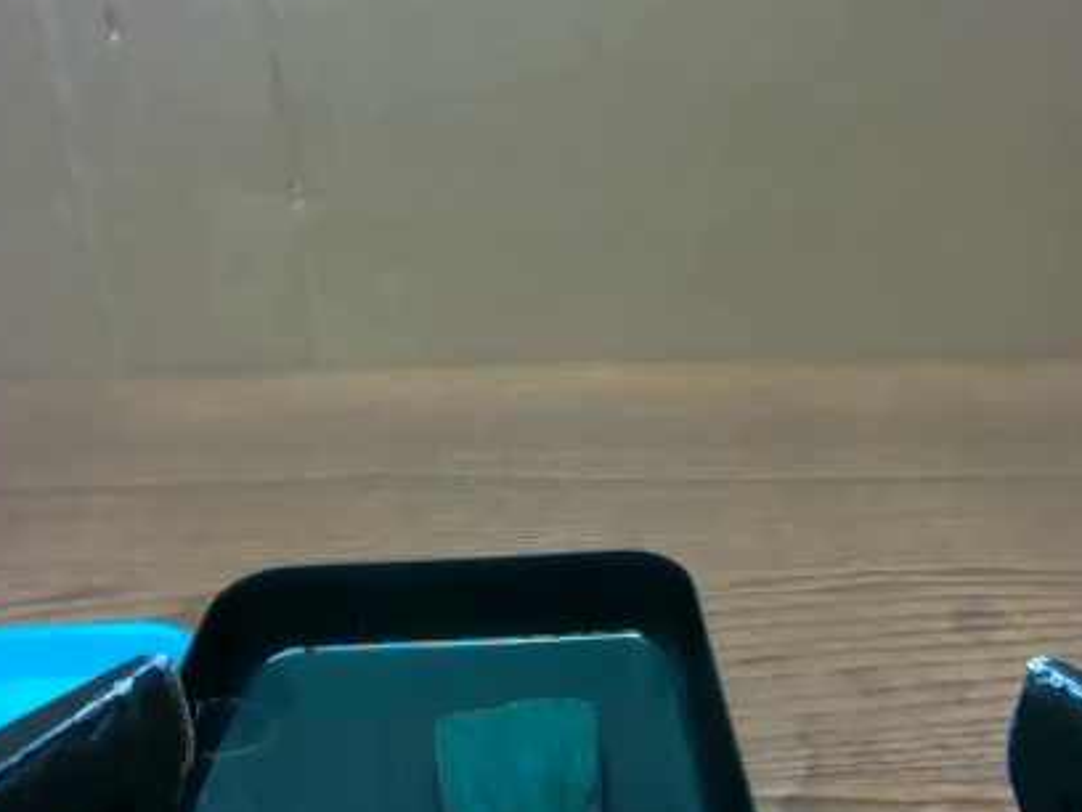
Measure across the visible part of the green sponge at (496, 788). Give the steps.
Actual size: about 4.8 cm
Edges: (442, 792), (598, 781)
Apparent size = sqrt((598 - 442)^2 + (792 - 781)^2) = 156 px
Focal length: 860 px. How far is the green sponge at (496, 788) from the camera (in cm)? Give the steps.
Depth = focal length * actual size / apparent size = 860 * 4.8 / 156 = 26.5 cm
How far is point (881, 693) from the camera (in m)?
0.339
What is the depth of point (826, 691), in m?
0.341
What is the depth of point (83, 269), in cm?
59.5
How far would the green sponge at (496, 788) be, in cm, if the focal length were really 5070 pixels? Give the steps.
Depth = focal length * actual size / apparent size = 5070 * 4.8 / 156 = 156.0 cm
